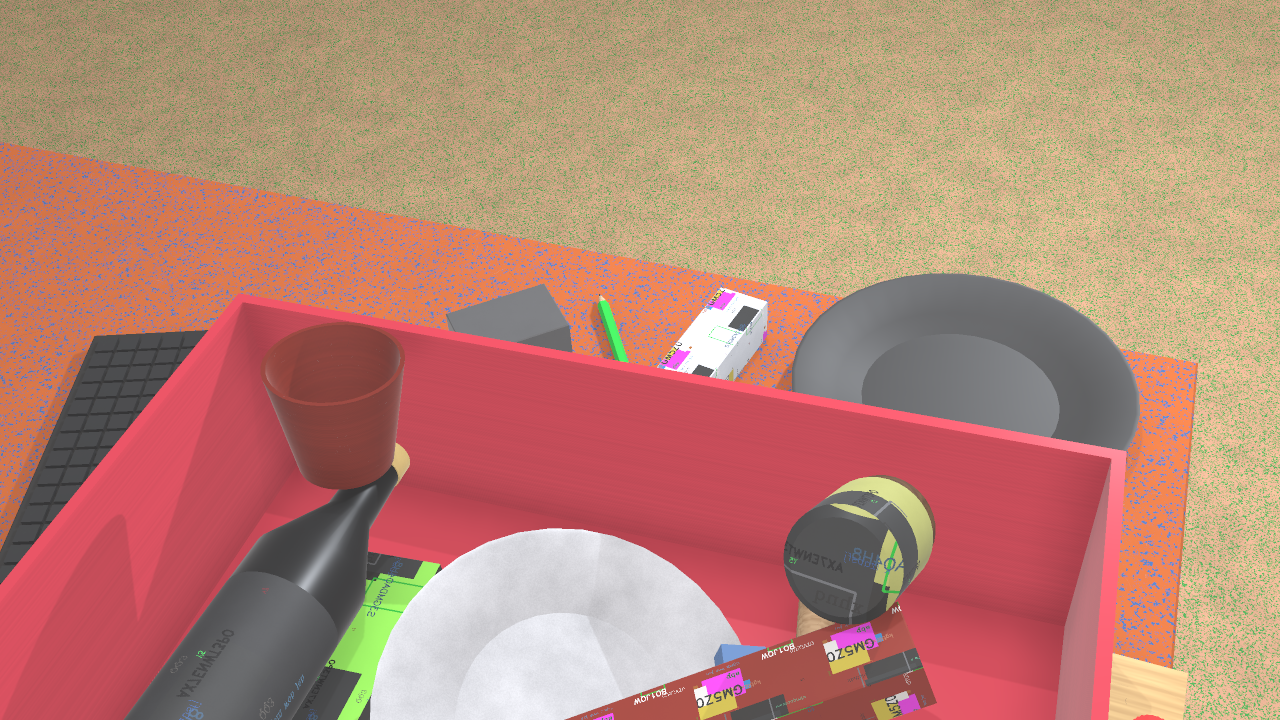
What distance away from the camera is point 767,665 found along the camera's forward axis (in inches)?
28.14

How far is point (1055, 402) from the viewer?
103.1 cm

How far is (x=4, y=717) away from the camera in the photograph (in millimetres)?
754

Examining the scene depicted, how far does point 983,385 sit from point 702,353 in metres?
0.227

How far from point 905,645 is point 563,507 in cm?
33.7

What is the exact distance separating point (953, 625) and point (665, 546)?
0.209 meters

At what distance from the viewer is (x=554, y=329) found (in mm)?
1004

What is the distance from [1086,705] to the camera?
672 mm

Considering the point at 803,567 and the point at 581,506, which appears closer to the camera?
the point at 803,567

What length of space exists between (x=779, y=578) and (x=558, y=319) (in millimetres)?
262

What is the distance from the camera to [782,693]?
2.295 ft

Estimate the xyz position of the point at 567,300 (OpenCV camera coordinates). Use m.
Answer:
(-0.064, -0.053, 1.162)

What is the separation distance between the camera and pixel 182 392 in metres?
0.867

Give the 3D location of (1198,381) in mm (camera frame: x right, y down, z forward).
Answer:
(805, 31, 1883)

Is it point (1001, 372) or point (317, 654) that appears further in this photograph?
point (1001, 372)

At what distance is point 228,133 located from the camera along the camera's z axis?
2514 millimetres

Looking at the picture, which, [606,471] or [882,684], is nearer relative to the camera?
[882,684]
